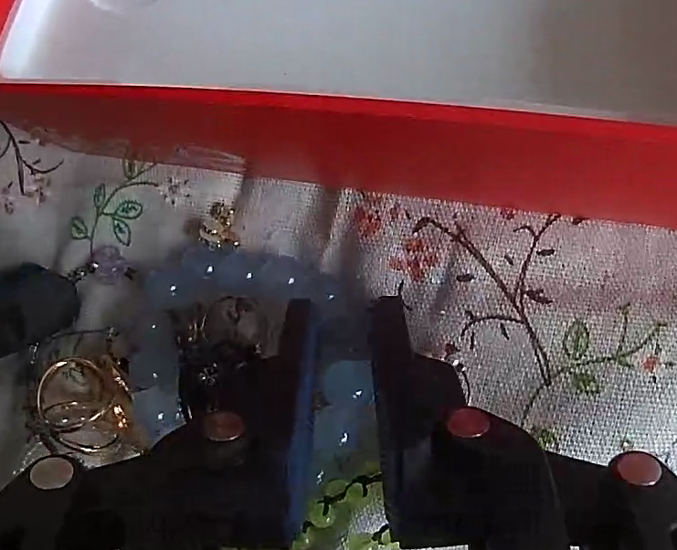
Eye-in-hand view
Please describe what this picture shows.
A black gripper is positioned over a pale blue beaded item and other jewelry on a white floral cloth, with a red-sided container behind them.
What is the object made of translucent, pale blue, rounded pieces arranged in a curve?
A string of beads
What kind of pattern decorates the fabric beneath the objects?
Floral sprigs with leaves
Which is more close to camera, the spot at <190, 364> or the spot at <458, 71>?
spot at <458, 71>
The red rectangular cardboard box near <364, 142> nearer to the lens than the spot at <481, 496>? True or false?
false
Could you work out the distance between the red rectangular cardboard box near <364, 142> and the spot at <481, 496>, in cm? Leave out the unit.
5.7
